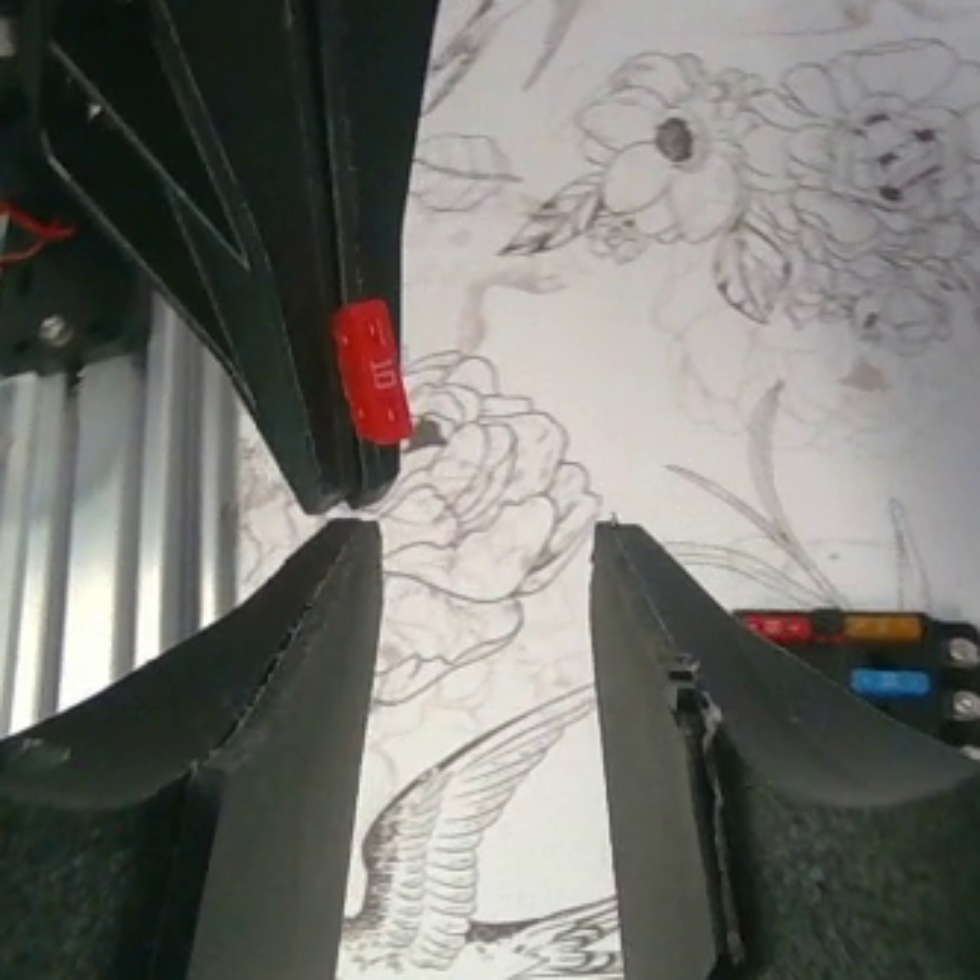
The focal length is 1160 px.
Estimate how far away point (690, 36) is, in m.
0.48
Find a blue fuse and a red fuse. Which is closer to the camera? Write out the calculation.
Blue fuse: at (919, 693), depth ≈ 30.8 cm
Red fuse: at (363, 325), depth ≈ 16.2 cm
Compare the depths: 16.2 < 30.8
Closer: red fuse
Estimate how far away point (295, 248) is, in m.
0.16
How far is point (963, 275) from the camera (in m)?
0.40
